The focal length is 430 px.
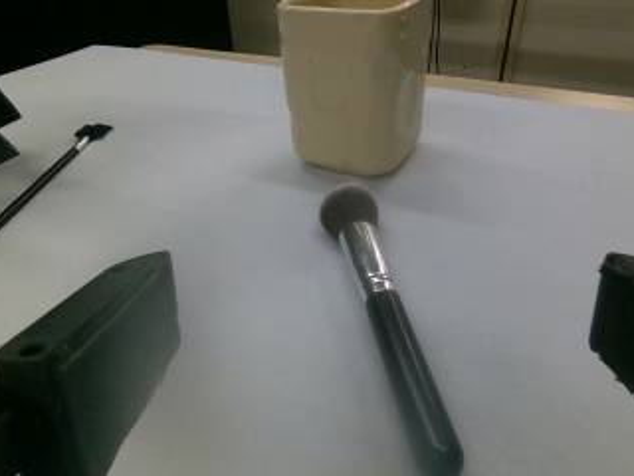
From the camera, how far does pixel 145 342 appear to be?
3.03 inches

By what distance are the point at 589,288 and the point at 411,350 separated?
10.5 cm

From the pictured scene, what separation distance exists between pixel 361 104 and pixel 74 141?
27.2 cm

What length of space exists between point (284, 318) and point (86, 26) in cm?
118.9

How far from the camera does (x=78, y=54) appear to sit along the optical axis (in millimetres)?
623

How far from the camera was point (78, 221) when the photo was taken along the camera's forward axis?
289mm

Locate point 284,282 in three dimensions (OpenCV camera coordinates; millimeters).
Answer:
(-17, 23, 227)

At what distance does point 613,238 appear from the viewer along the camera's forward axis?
0.23m

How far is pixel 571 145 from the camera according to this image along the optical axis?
0.32 metres

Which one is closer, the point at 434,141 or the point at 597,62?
the point at 434,141

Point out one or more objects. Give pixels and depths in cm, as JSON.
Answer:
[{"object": "powder brush", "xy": [385, 298], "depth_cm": 19.1}]

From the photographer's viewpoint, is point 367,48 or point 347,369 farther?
point 367,48

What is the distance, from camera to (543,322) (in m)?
0.19

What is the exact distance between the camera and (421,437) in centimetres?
14.6

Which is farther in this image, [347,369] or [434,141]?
[434,141]

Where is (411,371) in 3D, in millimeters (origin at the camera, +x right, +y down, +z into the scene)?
(36, 51, 162)

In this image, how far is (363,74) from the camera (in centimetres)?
25.2

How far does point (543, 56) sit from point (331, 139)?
1.33 m
